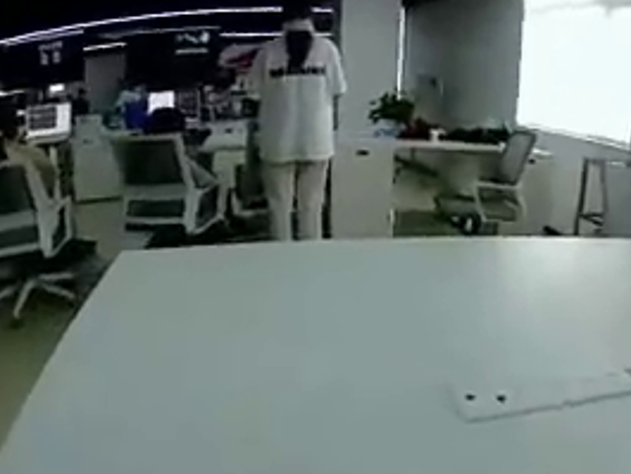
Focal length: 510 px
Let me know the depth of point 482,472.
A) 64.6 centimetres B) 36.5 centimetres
B) 36.5 centimetres
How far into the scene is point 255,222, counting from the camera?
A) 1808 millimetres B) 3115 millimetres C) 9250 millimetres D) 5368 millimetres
B) 3115 millimetres
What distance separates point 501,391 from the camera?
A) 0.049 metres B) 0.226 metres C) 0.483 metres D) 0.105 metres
C) 0.483 metres
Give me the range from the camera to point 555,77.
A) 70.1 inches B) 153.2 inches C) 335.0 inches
B) 153.2 inches
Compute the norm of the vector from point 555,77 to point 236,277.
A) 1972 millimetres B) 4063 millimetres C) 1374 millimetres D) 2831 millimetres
B) 4063 millimetres
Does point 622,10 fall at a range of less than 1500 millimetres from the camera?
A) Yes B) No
B) No
